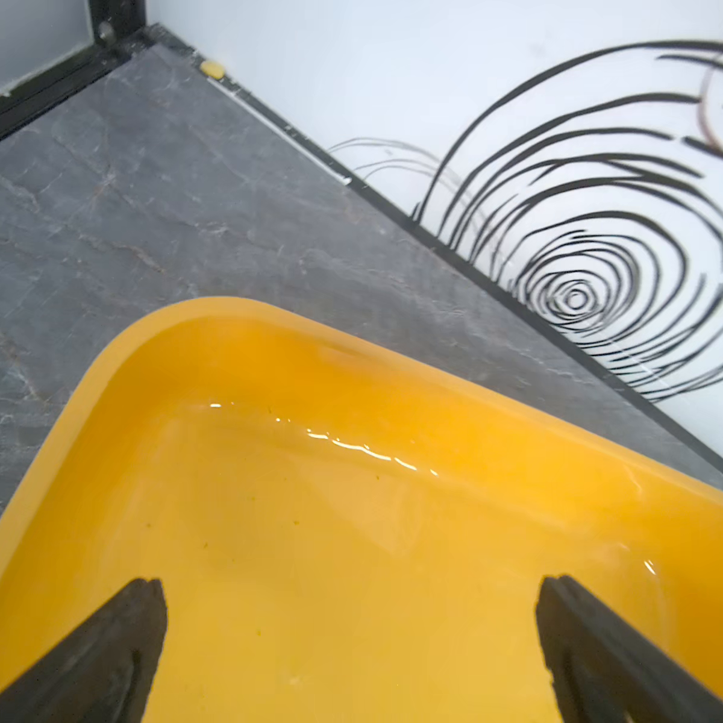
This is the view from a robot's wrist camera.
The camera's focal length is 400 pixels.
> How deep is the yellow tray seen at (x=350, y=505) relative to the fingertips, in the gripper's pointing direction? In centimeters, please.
9.4 cm
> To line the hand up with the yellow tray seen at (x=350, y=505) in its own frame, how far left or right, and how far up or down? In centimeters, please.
right by 0.2 cm, down by 6.7 cm
